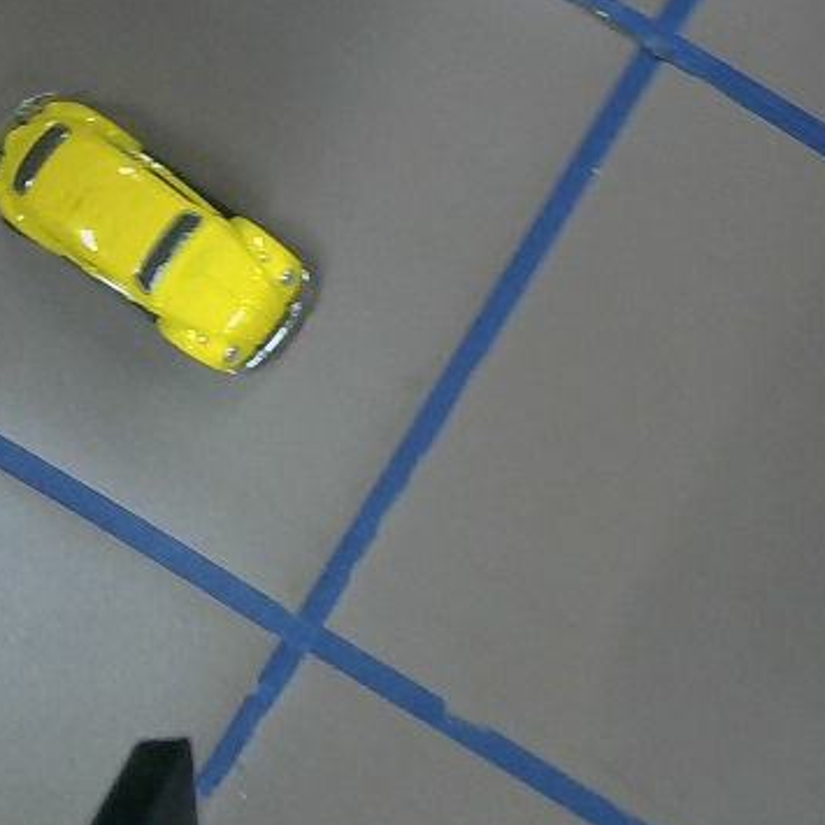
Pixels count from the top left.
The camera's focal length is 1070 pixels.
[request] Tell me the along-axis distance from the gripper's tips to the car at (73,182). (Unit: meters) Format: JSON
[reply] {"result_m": 0.190}
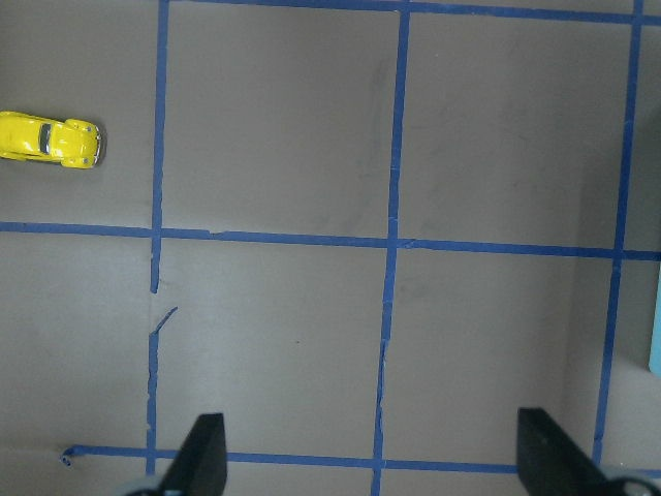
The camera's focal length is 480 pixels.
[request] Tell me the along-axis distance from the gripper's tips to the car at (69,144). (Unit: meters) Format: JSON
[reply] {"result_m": 0.320}
